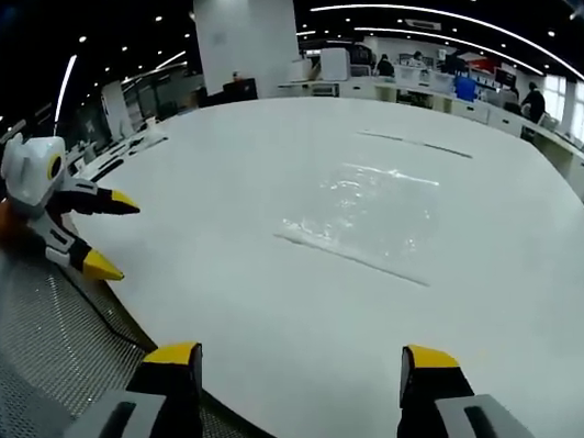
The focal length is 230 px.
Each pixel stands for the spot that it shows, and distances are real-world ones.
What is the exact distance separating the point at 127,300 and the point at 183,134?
2.632 ft

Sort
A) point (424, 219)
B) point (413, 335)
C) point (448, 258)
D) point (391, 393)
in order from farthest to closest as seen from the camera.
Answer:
point (424, 219) → point (448, 258) → point (413, 335) → point (391, 393)

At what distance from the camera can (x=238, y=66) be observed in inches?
84.43

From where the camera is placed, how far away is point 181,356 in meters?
0.08

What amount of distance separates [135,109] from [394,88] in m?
5.33

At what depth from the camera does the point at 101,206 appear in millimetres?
239

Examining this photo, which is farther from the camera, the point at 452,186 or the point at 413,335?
the point at 452,186

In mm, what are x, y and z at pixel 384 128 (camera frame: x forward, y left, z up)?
(578, -257, 257)

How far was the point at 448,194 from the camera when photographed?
296mm

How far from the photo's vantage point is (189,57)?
246.5 centimetres

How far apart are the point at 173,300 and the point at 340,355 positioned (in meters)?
0.17

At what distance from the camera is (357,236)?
247 mm

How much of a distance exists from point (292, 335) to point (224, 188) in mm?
279

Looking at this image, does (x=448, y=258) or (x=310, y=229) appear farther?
(x=310, y=229)

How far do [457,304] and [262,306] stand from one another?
0.18 meters

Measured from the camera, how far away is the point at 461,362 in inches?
4.60

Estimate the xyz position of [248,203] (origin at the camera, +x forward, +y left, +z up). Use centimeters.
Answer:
(32.7, 6.2, 2.2)

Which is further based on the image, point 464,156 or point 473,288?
point 464,156

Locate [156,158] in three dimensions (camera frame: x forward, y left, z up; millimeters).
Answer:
(620, 424, 195)

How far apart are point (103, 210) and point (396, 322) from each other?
0.37 meters

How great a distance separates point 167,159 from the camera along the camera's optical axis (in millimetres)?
578

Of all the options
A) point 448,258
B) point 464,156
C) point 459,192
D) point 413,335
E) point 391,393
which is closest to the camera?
point 391,393

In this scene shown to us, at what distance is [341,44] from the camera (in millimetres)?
3154
